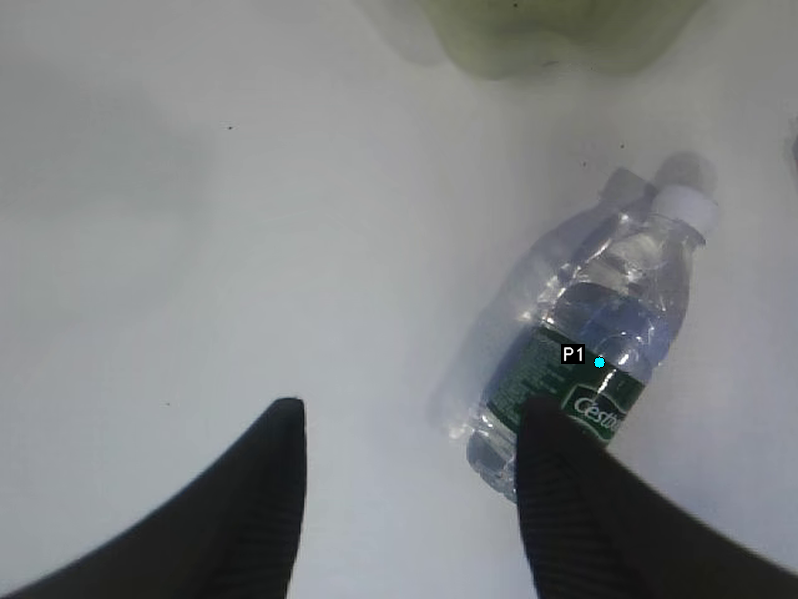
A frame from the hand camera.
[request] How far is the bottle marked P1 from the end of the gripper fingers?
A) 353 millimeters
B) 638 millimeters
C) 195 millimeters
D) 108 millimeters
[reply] C) 195 millimeters
